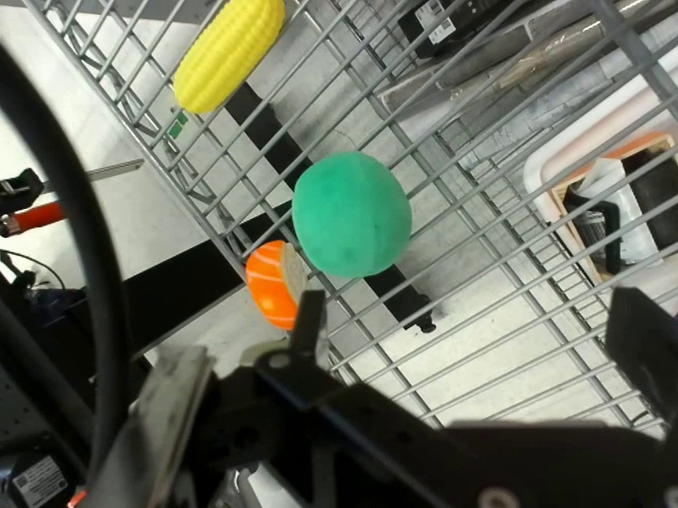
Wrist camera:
Query: Check if the spot at pixel 291,387 is closer to camera than the spot at pixel 470,300.
Result: yes
Query: For the spot at pixel 510,347 and the spot at pixel 42,53, which is farther from the camera?
Result: the spot at pixel 42,53
Query: Which one is more distant from the lens: the spot at pixel 458,47 or the spot at pixel 496,402?
Result: the spot at pixel 496,402
Query: Need depth of the spot at pixel 448,266 from the camera. In mm, please.
Result: 1067 mm
